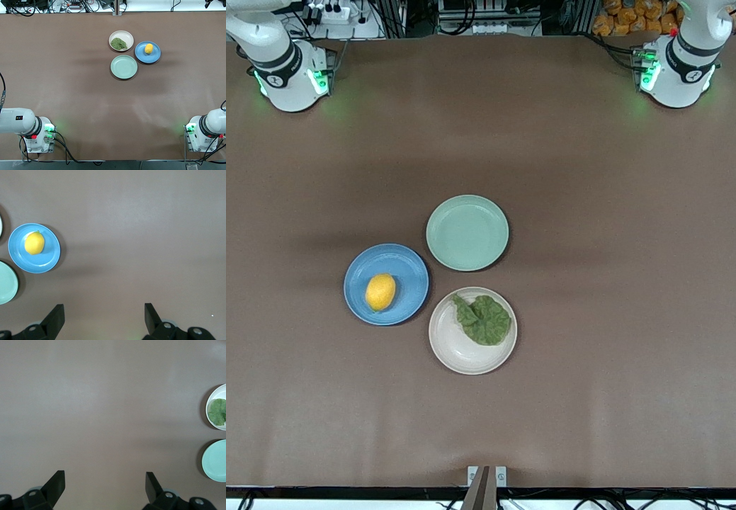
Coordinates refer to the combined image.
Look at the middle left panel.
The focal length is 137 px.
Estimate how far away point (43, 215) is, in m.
0.534
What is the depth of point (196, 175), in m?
0.526
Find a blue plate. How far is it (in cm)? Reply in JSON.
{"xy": [46, 259], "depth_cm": 55.7}
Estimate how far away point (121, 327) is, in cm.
64.7
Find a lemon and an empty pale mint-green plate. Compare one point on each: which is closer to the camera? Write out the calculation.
Lemon: at (34, 243), depth ≈ 49.2 cm
Empty pale mint-green plate: at (5, 283), depth ≈ 56.6 cm
Depths: 49.2 < 56.6
Answer: lemon
